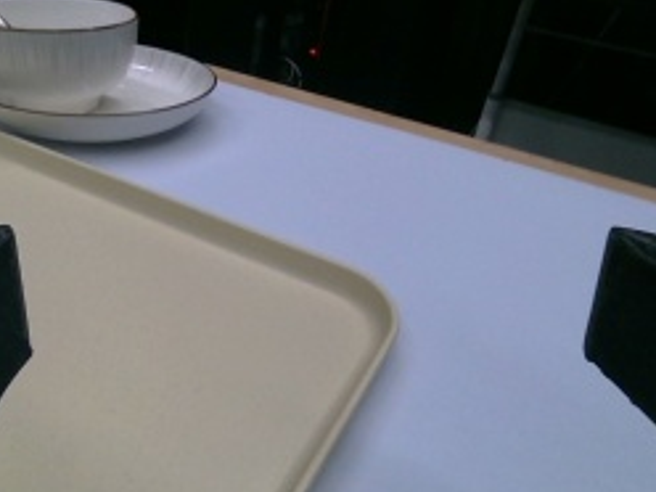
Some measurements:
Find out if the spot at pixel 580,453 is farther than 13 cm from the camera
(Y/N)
Y
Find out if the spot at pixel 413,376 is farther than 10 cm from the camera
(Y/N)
Y
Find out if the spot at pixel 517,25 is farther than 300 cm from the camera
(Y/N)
N
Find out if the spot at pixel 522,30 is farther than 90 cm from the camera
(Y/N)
Y
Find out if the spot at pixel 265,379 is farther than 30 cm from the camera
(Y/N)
N
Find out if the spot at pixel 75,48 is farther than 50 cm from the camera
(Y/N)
N
